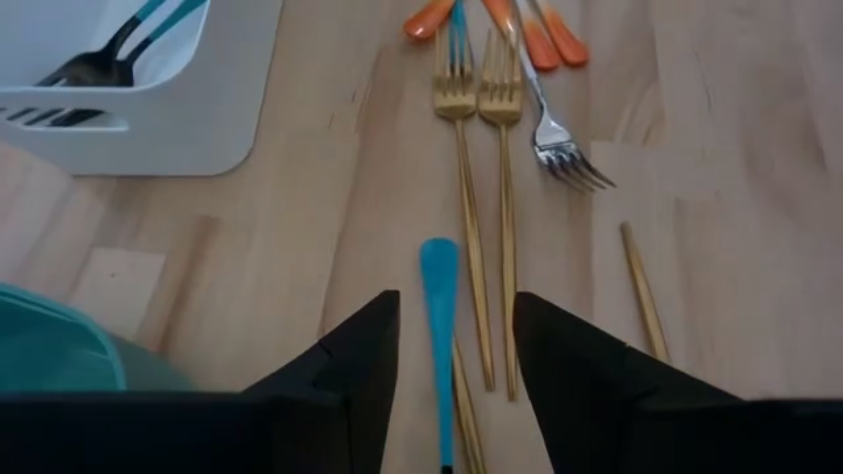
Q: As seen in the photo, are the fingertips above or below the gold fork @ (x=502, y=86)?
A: below
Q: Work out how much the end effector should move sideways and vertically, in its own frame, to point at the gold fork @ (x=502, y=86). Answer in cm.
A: right by 3.9 cm and up by 5.5 cm
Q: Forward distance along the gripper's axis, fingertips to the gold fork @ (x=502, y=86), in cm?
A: 19.2 cm
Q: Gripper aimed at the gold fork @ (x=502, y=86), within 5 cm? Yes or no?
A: no
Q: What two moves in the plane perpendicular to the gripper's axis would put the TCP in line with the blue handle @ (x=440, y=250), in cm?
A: left by 0.2 cm and down by 2.8 cm
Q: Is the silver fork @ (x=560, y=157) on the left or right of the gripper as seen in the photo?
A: right
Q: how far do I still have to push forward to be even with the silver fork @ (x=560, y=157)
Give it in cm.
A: 15.8 cm
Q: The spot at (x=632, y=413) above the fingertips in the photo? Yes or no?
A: no
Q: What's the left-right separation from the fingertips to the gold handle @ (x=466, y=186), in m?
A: right by 0.013 m
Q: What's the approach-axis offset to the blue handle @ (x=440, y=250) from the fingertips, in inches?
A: 4.7 in
